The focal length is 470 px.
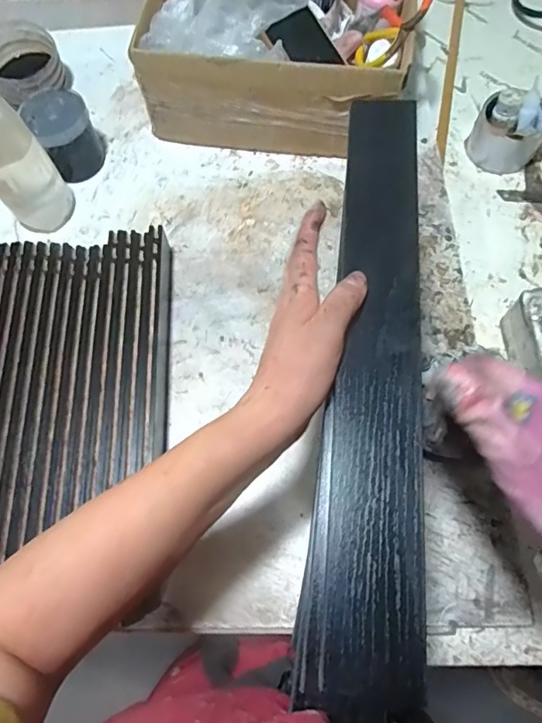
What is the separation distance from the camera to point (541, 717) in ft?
3.490

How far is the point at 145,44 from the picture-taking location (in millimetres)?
546

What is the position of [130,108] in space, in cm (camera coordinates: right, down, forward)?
(-20.0, -36.0, 67.3)

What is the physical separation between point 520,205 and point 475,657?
51.5cm

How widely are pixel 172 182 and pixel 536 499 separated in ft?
1.807

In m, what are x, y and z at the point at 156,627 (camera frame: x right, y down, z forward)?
(-0.105, 0.242, 0.427)

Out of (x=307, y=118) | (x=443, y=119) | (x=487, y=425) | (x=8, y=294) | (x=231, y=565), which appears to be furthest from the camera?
(x=443, y=119)

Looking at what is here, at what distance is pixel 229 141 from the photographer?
0.630m

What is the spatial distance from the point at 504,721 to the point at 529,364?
3.403ft

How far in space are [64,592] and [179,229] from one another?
44.5cm

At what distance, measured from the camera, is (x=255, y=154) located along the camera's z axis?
0.637 m

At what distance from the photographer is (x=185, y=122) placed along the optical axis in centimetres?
61.3

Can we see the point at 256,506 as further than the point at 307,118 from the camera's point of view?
No

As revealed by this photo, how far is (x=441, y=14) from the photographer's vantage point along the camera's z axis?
2.451 feet

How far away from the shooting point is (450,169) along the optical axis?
63.5cm

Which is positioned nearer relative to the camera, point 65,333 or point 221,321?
point 65,333

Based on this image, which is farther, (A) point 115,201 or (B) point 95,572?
(A) point 115,201

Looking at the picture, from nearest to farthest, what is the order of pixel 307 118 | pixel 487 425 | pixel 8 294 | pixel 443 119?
pixel 487 425 < pixel 8 294 < pixel 307 118 < pixel 443 119

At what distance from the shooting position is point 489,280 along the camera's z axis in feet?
1.885

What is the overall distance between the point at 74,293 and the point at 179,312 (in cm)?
11.4

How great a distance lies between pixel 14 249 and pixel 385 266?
1.398 ft

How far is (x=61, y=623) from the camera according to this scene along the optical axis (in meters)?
0.255

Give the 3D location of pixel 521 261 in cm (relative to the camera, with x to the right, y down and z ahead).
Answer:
(30.1, -12.1, 58.3)
